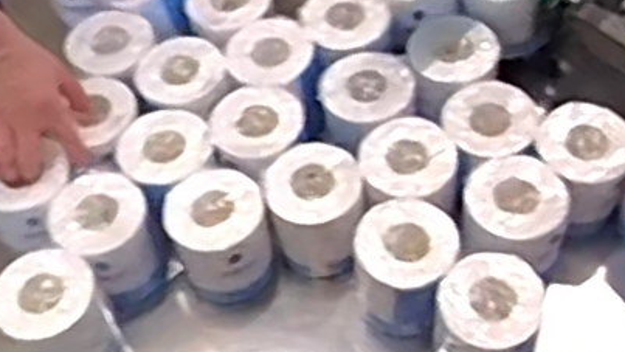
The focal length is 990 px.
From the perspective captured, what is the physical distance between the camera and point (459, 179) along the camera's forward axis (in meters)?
0.998

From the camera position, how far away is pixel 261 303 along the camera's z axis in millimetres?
1055

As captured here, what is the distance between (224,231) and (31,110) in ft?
0.807

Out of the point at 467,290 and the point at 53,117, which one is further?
the point at 53,117

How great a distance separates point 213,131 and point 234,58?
0.110m

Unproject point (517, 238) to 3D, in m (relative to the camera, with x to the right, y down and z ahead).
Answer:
(0.200, 0.060, 0.962)

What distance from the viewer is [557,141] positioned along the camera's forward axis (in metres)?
1.022

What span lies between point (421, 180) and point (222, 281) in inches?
8.94

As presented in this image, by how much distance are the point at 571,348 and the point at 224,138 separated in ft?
1.371

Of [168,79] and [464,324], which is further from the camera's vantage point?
[168,79]

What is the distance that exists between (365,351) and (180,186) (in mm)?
255

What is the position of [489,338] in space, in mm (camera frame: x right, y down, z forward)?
(160, 147, 890)

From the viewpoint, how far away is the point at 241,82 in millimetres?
1099

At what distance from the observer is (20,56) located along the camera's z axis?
3.372ft

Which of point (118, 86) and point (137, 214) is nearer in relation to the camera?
point (137, 214)

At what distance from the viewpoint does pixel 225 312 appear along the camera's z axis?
1055 millimetres

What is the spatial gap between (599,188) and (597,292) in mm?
108

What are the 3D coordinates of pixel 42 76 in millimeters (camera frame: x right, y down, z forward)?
(-280, -103, 1044)

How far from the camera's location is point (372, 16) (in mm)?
1143

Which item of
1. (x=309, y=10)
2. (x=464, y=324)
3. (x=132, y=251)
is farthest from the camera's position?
(x=309, y=10)

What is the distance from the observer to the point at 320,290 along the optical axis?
1050 millimetres

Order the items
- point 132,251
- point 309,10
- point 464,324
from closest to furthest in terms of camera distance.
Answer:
point 464,324, point 132,251, point 309,10

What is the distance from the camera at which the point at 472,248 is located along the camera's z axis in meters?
0.964
